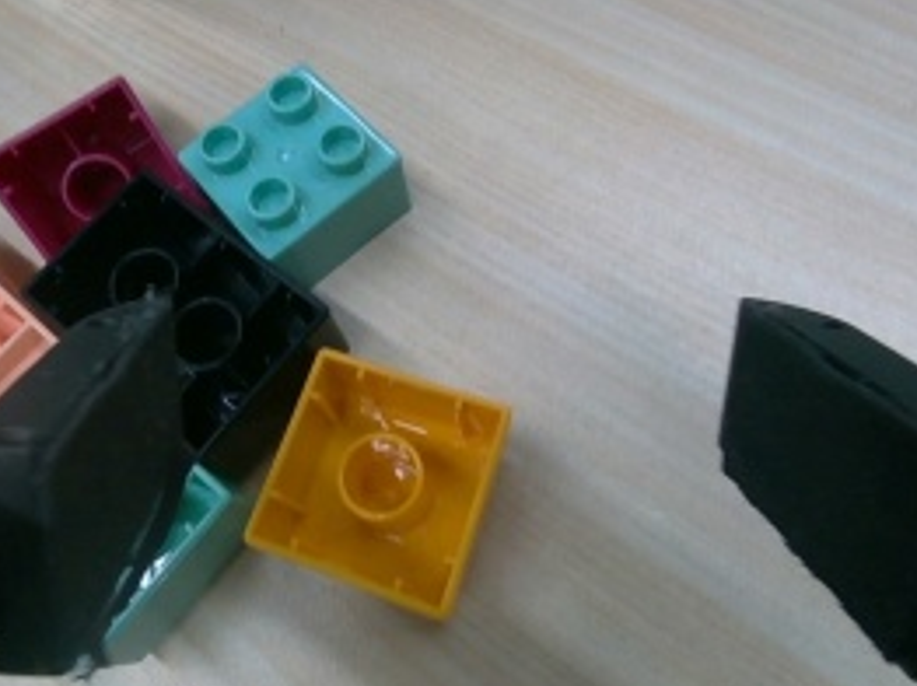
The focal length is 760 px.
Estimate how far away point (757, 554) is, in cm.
12.2
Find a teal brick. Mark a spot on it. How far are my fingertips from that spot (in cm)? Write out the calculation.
Where the fingertips would meet: at (443, 334), depth ≈ 11.2 cm
Teal brick: at (295, 166), depth ≈ 14.2 cm
Ahead = object depth − fingertip depth = 14.2 − 11.2 = 3.0 cm
Right of the fingertips ≈ -2.5 cm
Down from the fingertips ≈ -3.0 cm
Distance = √(ahead² + right² + down²) = √(3.0² + (-2.5)² + (-3.0)²) = 4.9 cm
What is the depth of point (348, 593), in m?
0.128
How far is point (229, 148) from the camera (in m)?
0.146
